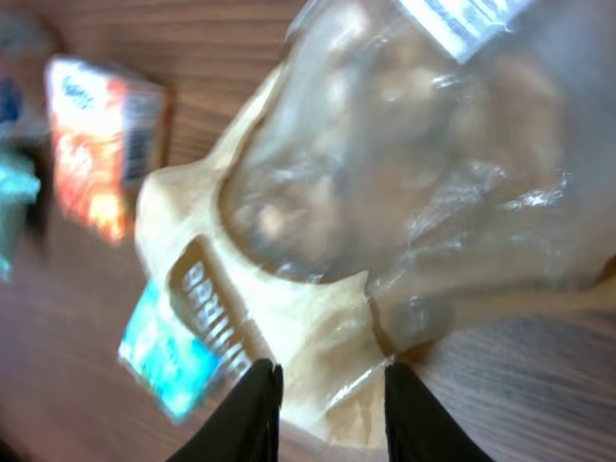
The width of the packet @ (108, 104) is 0.05 m.
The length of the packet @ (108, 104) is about 0.08 m.
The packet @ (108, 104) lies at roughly 0.18 m from the camera.
